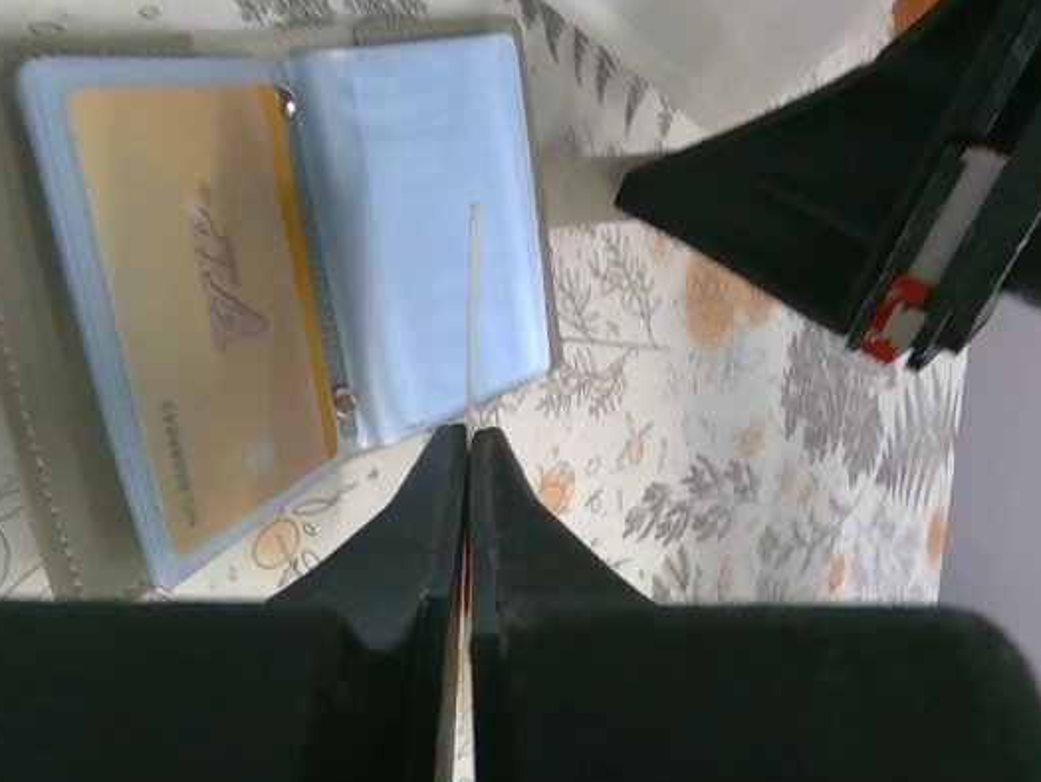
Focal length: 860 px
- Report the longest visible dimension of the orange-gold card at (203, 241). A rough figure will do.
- Approximately 8 centimetres.
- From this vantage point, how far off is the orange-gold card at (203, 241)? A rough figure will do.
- Approximately 16 centimetres.
